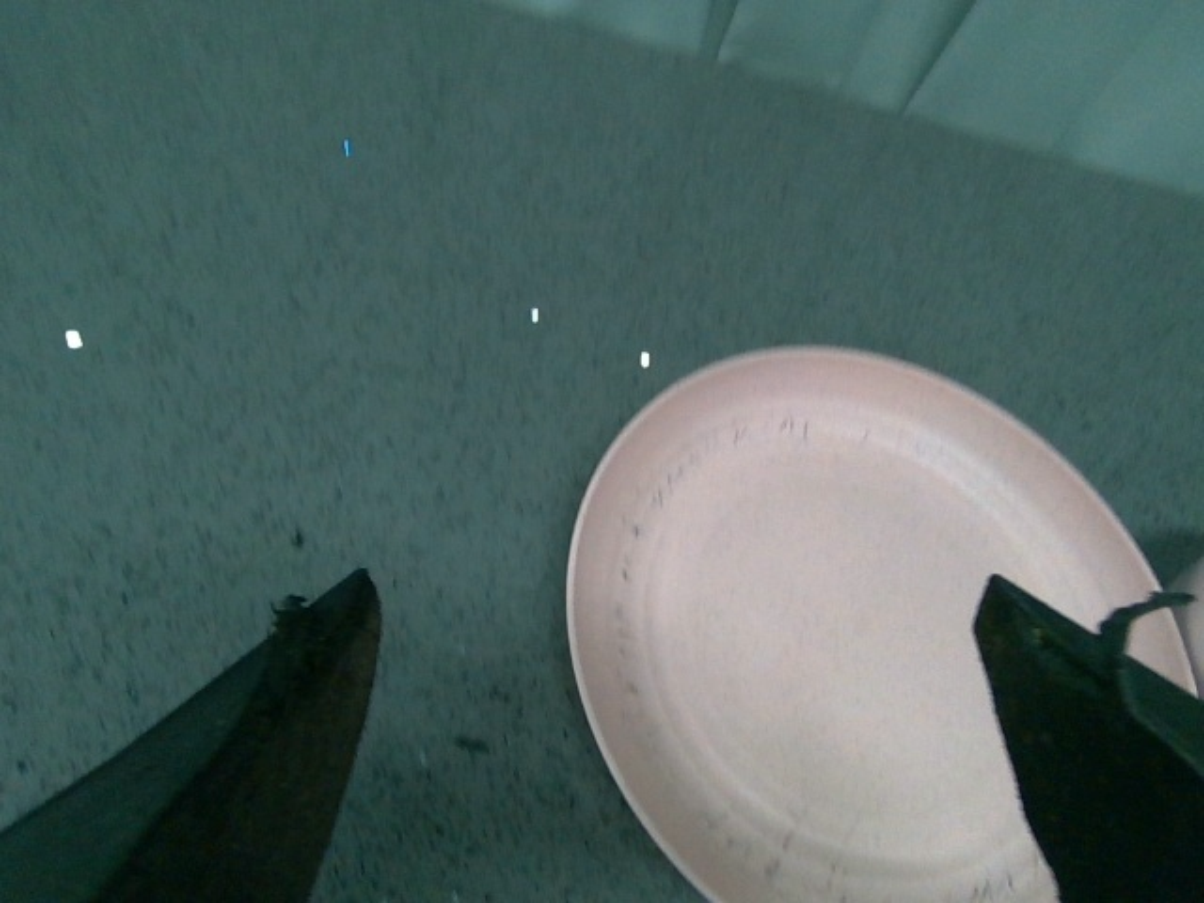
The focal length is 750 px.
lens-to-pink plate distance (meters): 0.283
